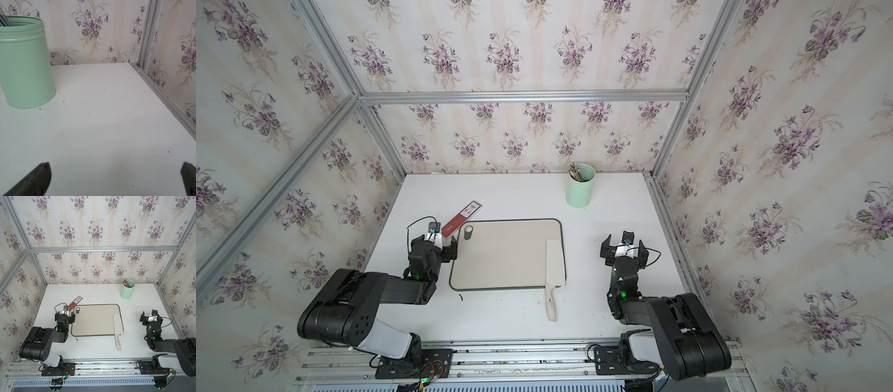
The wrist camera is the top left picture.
Lateral shift needed to align the end effector with the mint green cup at <19, 62>? Answer in a sentence. Relative to the jaws, the side-to-side position of the mint green cup at <19, 62> is 16.9 centimetres left.
Is moving up or moving down in the wrist cam view what aims the gripper at the mint green cup at <19, 62>? Answer in a sentence. In the gripper's camera frame, the direction toward the mint green cup at <19, 62> is up.
how far in front of the tool tip is the mint green cup at <19, 62>, along the approach
Answer in a sentence. Along the tool axis, the mint green cup at <19, 62> sits beyond the tool tip by 18.3 centimetres.
